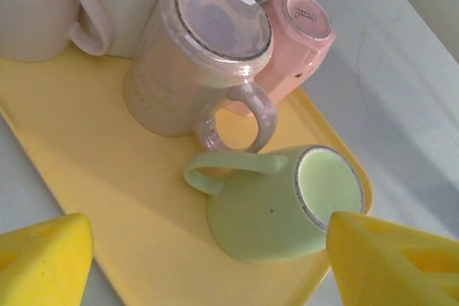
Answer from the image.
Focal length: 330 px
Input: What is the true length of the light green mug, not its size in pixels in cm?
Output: 11.9 cm.
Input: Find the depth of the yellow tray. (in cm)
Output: 25.8 cm.
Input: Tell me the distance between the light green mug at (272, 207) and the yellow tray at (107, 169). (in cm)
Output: 12.8 cm.
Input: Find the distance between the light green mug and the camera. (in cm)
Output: 22.1 cm.
